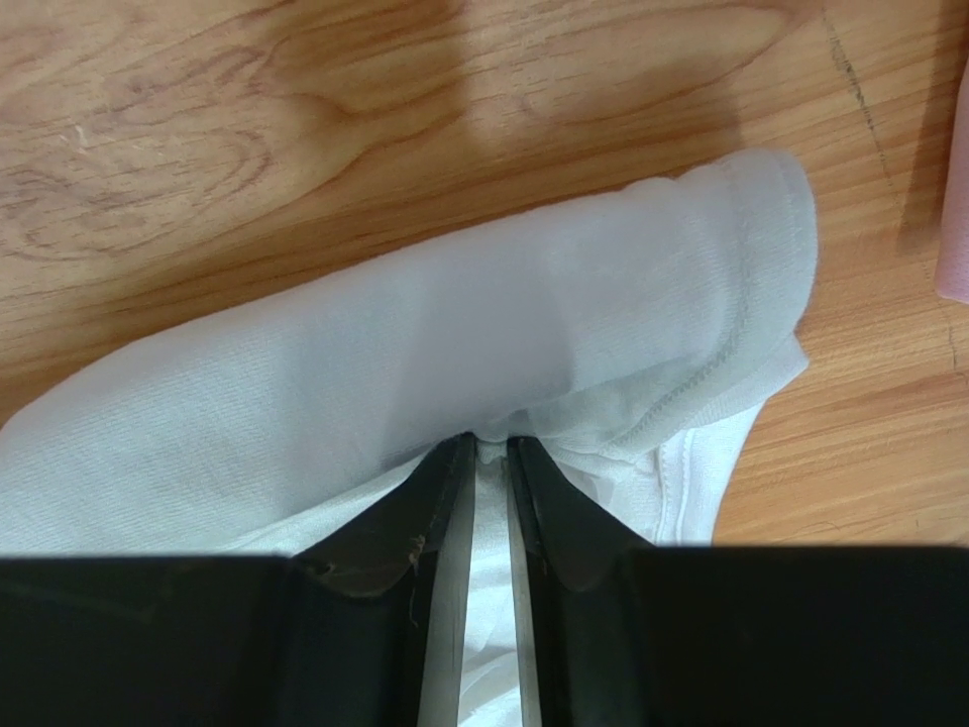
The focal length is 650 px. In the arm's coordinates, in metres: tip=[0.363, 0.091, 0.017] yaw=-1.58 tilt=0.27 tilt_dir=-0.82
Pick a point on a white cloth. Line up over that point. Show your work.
White cloth: pixel (581, 324)
Spot straight below the gripper: (483, 436)
Offset right in the image ≈ 0.017 m
Offset up in the image ≈ 0.037 m
Image right, in the arm's axes = (cos(yaw), sin(yaw)) = (cos(-1.58), sin(-1.58)) = (-0.009, -1.000)
Image up, in the arm's axes = (-sin(yaw), cos(yaw)) = (1.000, -0.009)
Move = offset right * image right + offset up * image up = 0.017 * (-0.009, -1.000) + 0.037 * (1.000, -0.009) = (0.037, -0.017) m
Goal = tip + move = (0.363, 0.091) + (0.037, -0.017) = (0.400, 0.074) m
Length of the move = sqrt(0.037^2 + (-0.017)^2) = 0.041 m
Already lined up (within 0.02 m)? 0.041 >= 0.02, so no
